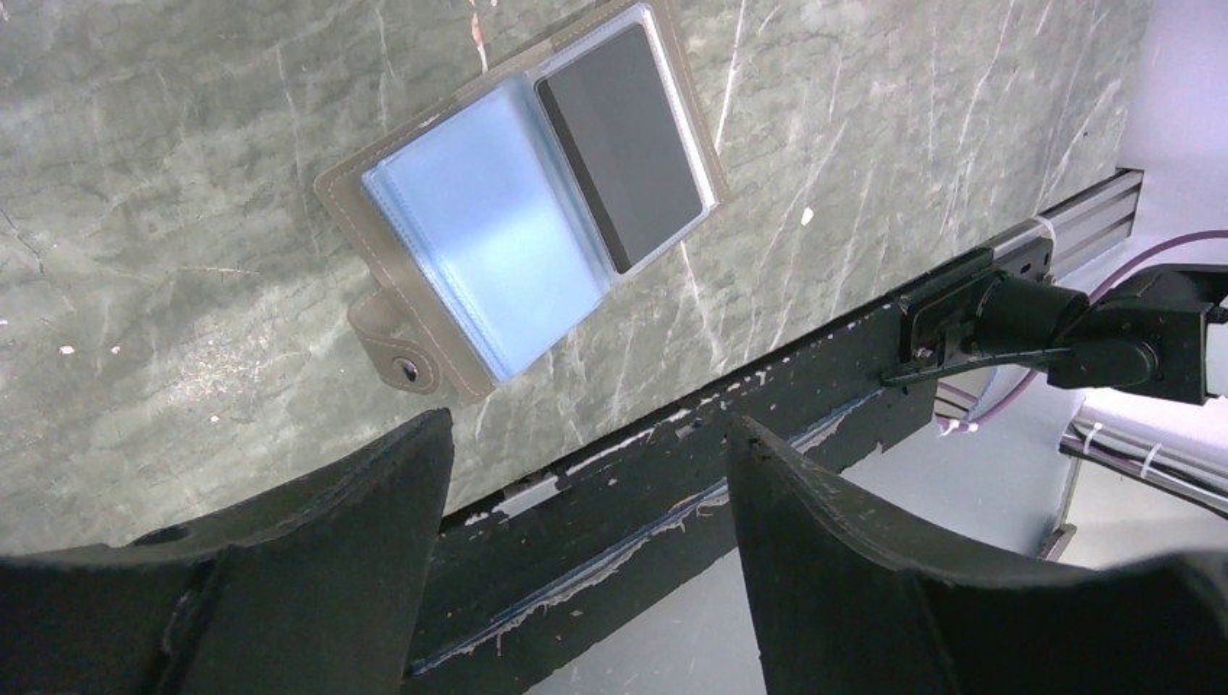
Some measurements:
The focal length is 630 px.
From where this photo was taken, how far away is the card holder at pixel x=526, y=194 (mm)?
234 mm from the camera.
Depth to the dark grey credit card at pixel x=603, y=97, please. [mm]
It's 241 mm away.
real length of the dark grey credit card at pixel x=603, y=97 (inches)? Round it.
I'd put the dark grey credit card at pixel x=603, y=97 at 3 in.
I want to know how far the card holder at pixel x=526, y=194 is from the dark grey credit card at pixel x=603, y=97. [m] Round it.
Straight line: 0.05 m.
